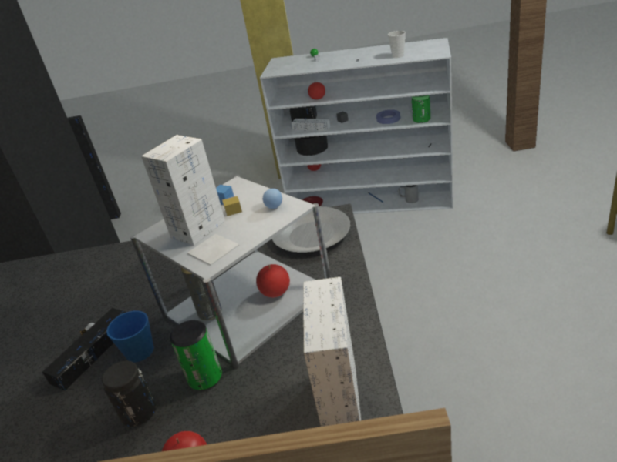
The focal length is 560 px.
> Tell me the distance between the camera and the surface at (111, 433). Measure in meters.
The surface at (111, 433) sits about 0.98 m away.
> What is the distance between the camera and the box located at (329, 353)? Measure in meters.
About 0.78 m from the camera.
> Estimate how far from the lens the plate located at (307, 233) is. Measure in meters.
The plate located at (307, 233) sits about 1.40 m away.
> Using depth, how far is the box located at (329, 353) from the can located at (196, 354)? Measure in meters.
Estimated: 0.31 m.
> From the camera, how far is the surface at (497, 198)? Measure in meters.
The camera is 2.82 m from the surface at (497, 198).
